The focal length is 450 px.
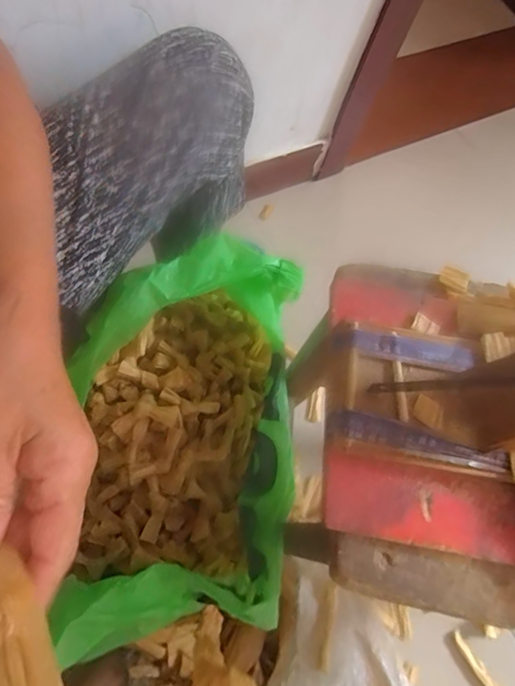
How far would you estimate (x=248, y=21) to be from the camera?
0.526 meters

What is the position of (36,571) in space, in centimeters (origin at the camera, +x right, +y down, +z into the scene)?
(-9.5, 9.4, 20.5)

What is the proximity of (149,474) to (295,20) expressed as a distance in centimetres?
59.1

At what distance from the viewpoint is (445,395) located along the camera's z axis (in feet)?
1.030

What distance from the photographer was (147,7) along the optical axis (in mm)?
419

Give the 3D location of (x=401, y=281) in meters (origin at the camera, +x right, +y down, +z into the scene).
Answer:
(0.116, -0.054, 0.373)

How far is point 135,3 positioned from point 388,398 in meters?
0.462

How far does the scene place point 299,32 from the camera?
0.543 metres

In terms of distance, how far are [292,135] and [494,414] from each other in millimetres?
640

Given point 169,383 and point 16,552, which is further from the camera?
point 169,383

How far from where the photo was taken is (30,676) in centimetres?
17.2

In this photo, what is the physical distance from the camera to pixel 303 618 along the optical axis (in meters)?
0.568

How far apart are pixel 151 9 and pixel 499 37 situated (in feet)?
4.070

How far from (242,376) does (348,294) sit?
264 millimetres

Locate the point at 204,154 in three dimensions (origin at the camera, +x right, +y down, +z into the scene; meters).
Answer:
(-0.054, -0.192, 0.419)

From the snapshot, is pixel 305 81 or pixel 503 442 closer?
pixel 503 442

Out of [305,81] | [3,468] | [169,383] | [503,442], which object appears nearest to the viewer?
[3,468]

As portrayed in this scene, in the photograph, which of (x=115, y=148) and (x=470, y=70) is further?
(x=470, y=70)

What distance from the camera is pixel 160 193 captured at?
42.0cm

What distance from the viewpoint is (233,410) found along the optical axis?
0.575 metres

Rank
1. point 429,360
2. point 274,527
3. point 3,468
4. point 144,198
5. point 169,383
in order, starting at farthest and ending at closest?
point 169,383 → point 274,527 → point 144,198 → point 429,360 → point 3,468

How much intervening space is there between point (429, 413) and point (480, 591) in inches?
3.98

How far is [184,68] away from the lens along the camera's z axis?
14.36 inches
